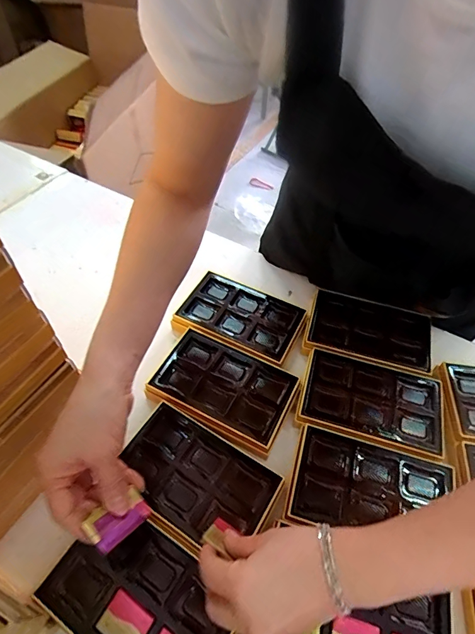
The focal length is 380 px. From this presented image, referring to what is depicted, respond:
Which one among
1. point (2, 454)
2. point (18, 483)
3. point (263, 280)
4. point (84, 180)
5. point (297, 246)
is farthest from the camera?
point (84, 180)

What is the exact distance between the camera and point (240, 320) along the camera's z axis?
1.739 feet

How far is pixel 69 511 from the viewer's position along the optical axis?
291mm

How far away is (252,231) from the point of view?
1.966 meters

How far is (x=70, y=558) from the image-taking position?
1.143 ft

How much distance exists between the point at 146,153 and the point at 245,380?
1.399 metres

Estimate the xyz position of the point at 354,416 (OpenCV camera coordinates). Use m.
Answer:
(0.137, 0.117, 0.445)

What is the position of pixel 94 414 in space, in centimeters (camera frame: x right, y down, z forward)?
(-11.1, 7.6, 29.4)

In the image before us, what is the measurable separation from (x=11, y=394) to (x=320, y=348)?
0.351 m

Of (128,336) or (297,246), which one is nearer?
(128,336)

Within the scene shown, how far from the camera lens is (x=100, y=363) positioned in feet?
1.028

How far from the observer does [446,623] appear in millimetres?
330

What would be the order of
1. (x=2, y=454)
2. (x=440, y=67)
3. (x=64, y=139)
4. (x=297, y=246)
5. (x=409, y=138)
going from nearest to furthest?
(x=440, y=67) < (x=409, y=138) < (x=2, y=454) < (x=297, y=246) < (x=64, y=139)

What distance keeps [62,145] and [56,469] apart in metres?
1.619

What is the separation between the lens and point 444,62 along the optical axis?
17.6 centimetres

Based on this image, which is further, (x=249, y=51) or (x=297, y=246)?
(x=297, y=246)

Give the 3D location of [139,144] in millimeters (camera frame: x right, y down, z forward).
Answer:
(-396, -699, 1532)

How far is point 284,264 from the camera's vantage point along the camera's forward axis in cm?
62.9

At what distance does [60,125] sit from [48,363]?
1557mm

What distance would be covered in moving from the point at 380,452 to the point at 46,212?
725 mm

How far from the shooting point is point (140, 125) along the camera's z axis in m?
1.508

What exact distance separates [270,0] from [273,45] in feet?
0.080

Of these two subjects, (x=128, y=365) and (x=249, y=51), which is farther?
(x=128, y=365)
